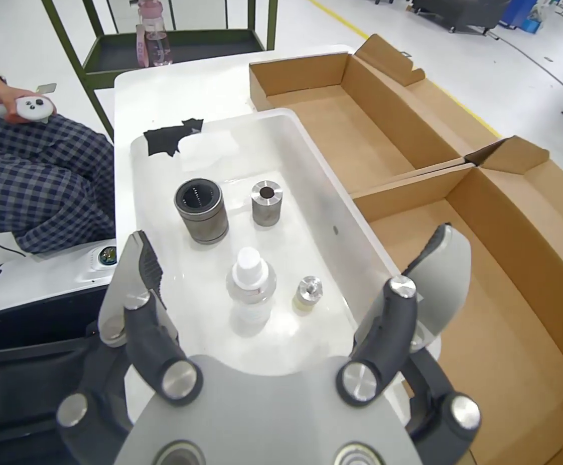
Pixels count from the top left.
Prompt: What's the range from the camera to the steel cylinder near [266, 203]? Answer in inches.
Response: That's 11.0 in.

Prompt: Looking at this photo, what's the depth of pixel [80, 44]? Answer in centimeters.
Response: 166.7 cm from the camera.

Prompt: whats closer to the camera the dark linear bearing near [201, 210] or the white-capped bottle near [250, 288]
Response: It's the white-capped bottle.

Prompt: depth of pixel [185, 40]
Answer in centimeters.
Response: About 93.5 cm from the camera.

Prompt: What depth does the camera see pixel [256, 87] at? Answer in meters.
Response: About 0.400 m.

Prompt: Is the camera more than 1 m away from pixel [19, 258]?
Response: no

